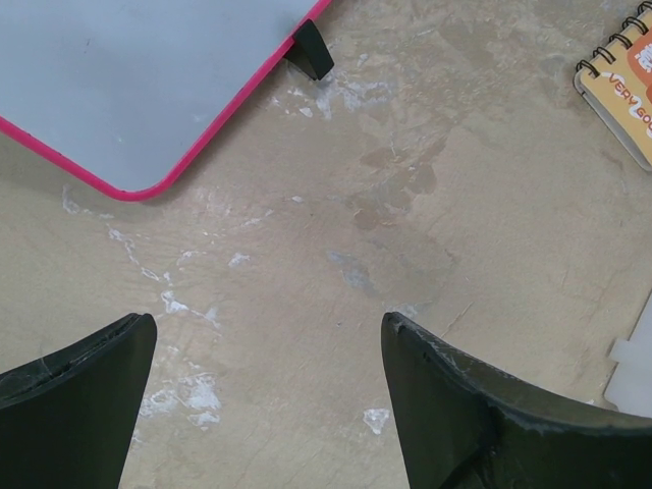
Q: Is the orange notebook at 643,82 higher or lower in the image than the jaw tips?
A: Higher
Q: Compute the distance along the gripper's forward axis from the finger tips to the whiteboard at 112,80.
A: 10.9 cm
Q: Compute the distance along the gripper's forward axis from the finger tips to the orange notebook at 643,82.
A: 16.4 cm
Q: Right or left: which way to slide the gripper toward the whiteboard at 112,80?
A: Left
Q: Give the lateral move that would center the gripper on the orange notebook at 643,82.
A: Right: 21.8 cm
